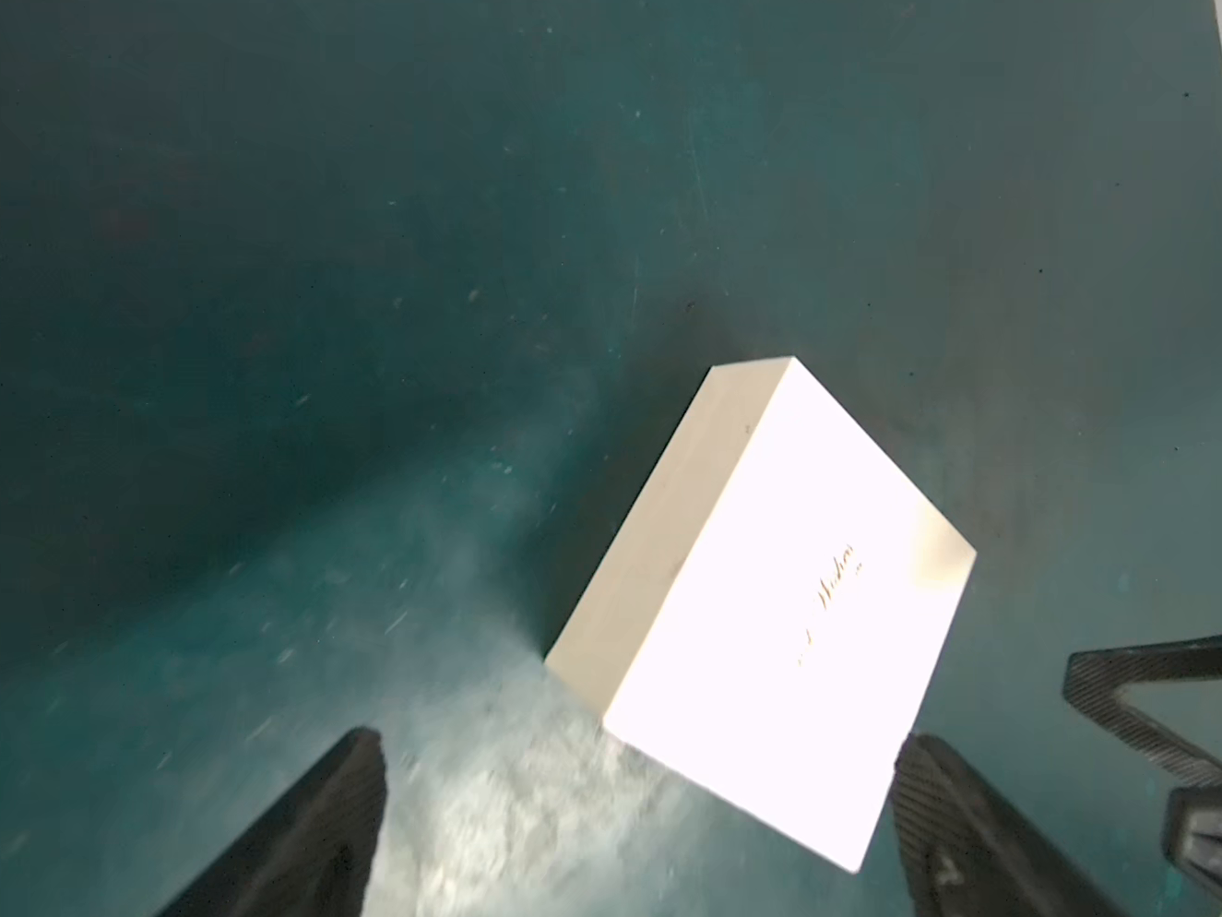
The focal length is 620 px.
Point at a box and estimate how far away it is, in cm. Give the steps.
Position in the image: (752, 639)
Edge pixels: (692, 780), (880, 449)
Size in the image = √((880 − 692)² + (780 − 449)²) = 381 px
Actual size ≈ 9.0 cm
Depth = focal length × actual size / size in the image = 620 × 9.0 / 381 = 14.6 cm
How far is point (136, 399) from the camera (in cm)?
12.0
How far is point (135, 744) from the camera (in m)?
0.120
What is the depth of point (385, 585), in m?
0.141
